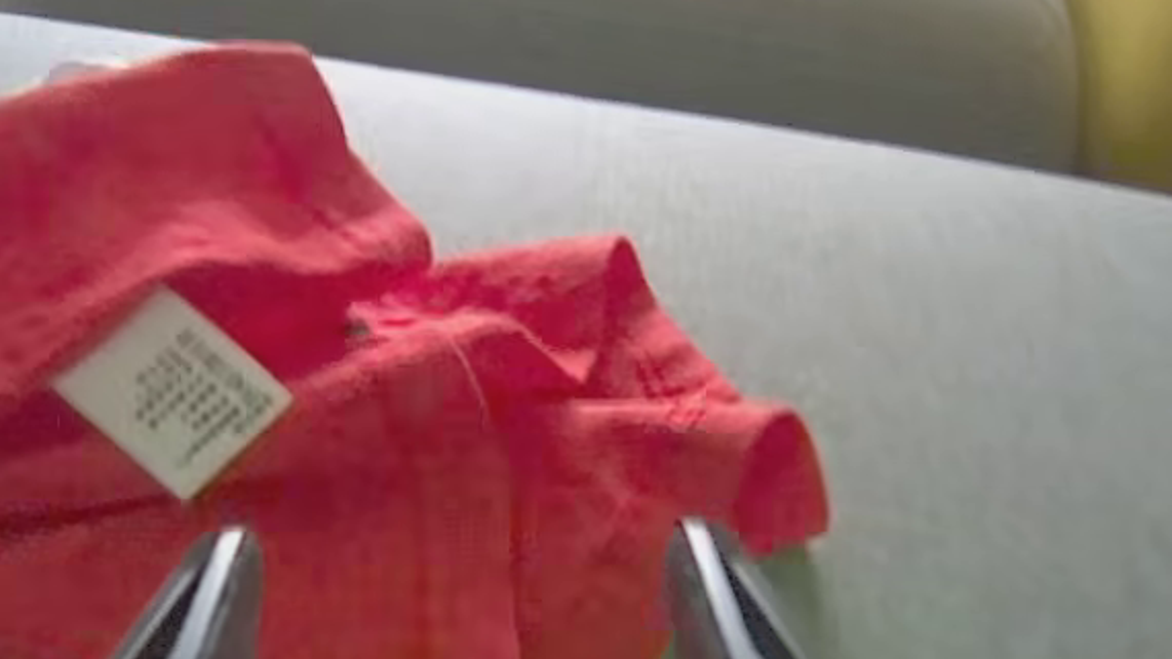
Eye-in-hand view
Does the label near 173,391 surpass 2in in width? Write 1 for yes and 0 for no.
0

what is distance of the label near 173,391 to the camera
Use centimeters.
around 15.9cm

